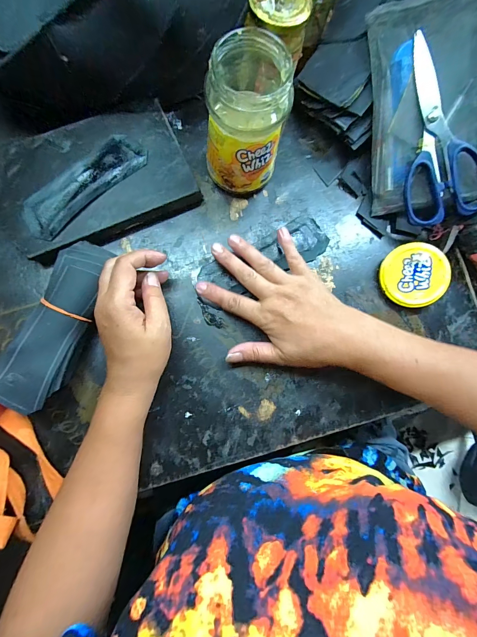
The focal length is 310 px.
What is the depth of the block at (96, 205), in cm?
34.9
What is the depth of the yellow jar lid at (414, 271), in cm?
35.1
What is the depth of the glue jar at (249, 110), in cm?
30.8
